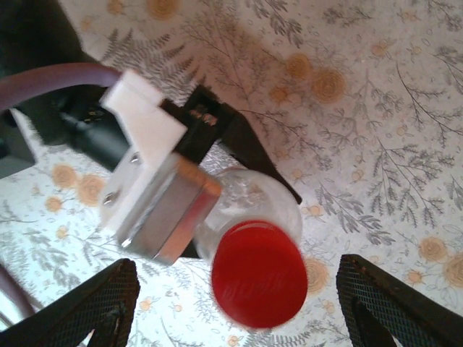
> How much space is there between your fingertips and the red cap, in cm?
1.6
